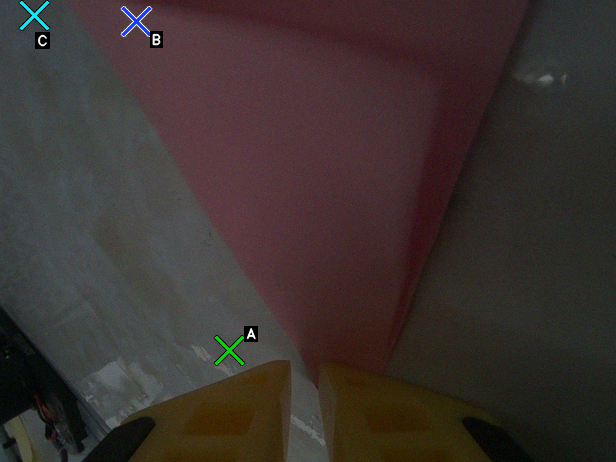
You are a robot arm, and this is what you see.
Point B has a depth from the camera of nine centimetres.
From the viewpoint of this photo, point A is eleven centimetres away.
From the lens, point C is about twelve centimetres away.
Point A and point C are thirteen centimetres apart.
